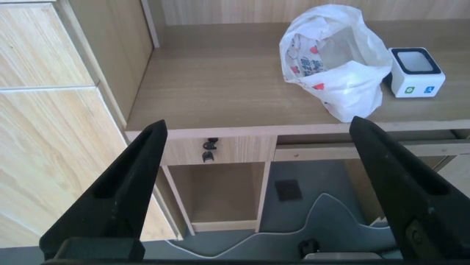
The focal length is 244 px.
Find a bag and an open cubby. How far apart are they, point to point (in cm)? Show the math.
Bag: at (334, 58), depth ≈ 62.0 cm
Open cubby: at (216, 198), depth ≈ 95.0 cm
Difference across the image ≈ 54.6 cm
Depth difference = 95.0 - 62.0 = 33.0 cm
Total distance = √(difference across the image² + depth difference²) = √(54.6² + 33.0²) = 63.8 cm
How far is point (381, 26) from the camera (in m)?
0.758
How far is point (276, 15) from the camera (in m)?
0.739
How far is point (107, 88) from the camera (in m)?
0.408
